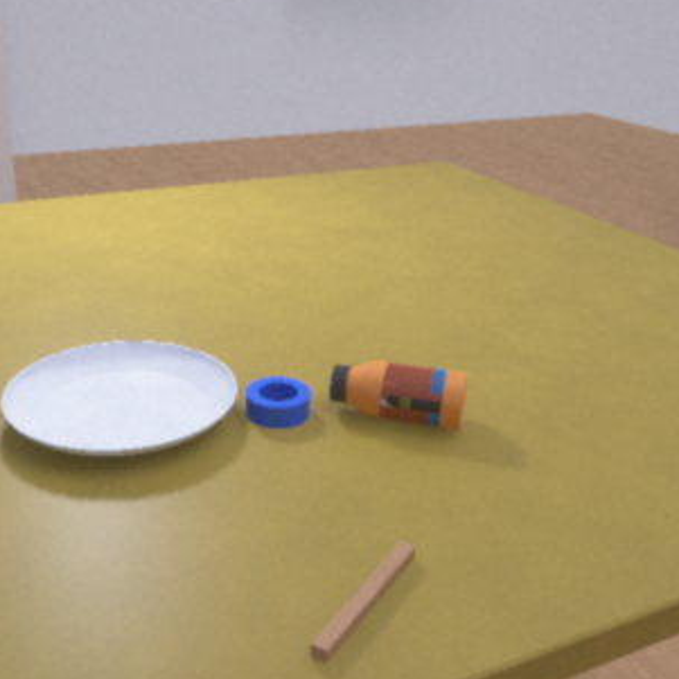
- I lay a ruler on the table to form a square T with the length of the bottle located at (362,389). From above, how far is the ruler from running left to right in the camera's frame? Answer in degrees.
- ~79°
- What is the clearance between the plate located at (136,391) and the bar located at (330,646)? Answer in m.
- ~0.171 m
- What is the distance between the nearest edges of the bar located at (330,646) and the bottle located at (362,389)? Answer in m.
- ~0.148 m
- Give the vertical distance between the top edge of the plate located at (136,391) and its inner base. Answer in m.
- ~0.017 m
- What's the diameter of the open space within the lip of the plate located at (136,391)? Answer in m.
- ~0.176 m
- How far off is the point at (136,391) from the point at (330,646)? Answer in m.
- ~0.321 m
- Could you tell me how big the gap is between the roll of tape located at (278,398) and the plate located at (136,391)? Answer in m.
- ~0.008 m
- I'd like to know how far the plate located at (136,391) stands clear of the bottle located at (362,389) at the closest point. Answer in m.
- ~0.073 m
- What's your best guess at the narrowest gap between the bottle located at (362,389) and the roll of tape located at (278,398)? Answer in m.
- ~0.015 m
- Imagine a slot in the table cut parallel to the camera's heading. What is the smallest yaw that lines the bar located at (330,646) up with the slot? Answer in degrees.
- ~29°
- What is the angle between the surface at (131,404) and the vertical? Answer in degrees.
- ~90°
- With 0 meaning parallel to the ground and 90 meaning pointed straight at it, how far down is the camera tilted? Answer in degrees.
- ~24°
